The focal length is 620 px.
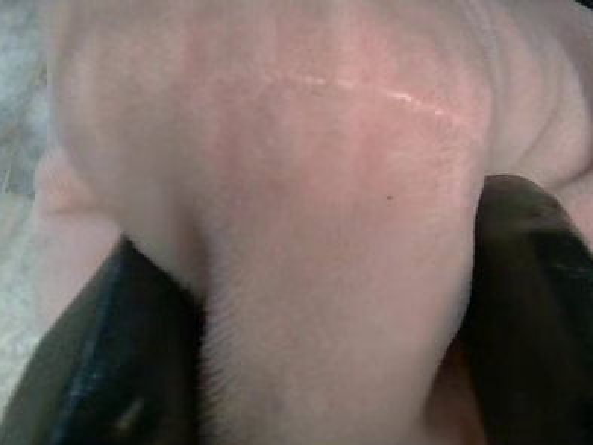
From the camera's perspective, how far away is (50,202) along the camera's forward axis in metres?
0.09

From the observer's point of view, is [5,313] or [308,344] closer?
[308,344]

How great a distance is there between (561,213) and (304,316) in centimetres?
3.5

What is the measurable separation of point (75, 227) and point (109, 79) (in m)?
0.03

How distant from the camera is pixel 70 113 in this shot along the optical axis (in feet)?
0.21

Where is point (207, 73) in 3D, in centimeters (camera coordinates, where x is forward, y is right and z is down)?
(5.8, -0.9, -1.4)

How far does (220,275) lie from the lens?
0.203 ft

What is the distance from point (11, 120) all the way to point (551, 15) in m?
0.41

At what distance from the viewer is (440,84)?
0.06m

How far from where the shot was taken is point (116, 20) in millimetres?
63

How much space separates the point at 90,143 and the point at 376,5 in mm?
33

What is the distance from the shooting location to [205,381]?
2.54 inches

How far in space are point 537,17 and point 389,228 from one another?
0.07m

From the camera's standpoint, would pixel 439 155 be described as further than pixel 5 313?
No

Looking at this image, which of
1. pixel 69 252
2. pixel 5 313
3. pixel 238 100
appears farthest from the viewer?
pixel 5 313

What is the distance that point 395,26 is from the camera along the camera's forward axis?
6.3cm

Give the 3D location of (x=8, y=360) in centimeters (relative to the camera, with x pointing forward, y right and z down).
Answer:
(40.1, -18.5, 8.8)

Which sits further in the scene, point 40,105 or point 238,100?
point 40,105

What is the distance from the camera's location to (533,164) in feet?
0.33

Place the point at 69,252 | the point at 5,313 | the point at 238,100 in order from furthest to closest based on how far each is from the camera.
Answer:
the point at 5,313 → the point at 69,252 → the point at 238,100

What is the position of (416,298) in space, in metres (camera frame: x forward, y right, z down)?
(0.063, 0.012, 0.008)

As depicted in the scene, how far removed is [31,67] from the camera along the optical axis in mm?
438
